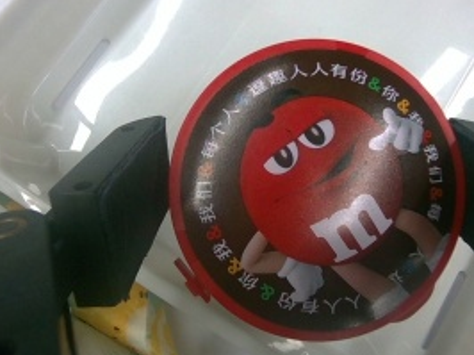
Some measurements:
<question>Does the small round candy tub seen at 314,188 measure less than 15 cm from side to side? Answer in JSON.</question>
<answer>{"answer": true}</answer>
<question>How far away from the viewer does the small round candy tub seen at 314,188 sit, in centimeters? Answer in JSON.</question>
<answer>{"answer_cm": 7.7}</answer>
